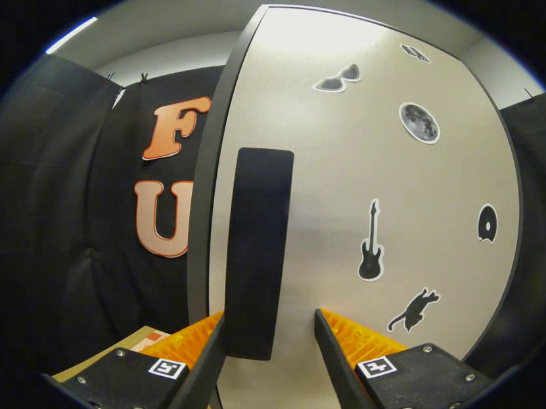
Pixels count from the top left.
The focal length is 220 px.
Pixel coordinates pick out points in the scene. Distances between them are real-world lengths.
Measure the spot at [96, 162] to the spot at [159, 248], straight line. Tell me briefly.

The distance is about 23.3 inches.

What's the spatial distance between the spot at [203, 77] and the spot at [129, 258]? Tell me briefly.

Looks like 37.8 inches.

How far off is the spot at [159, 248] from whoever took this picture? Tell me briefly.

About 28.6 inches from the camera.

